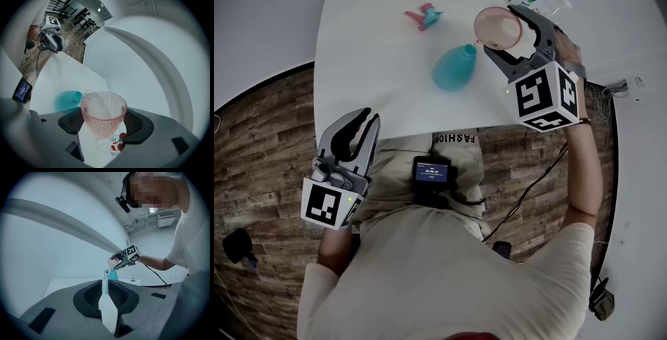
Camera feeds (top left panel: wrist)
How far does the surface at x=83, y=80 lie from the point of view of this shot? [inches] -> 13.5 in
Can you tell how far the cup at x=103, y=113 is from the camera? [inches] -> 4.3 in
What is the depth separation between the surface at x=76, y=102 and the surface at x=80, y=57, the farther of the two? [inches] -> 60.7 in
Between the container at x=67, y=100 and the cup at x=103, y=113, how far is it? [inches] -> 3.7 in
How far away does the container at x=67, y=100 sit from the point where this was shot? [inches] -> 4.1 in
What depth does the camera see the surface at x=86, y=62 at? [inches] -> 55.2 in
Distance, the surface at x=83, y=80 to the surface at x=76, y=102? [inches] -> 10.0 in
